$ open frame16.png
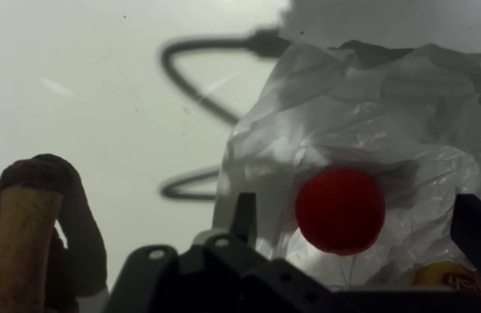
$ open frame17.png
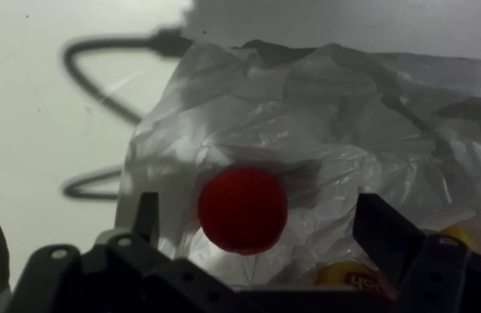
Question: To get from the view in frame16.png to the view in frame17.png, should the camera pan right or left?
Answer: right

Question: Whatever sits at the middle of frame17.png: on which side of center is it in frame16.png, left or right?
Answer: right

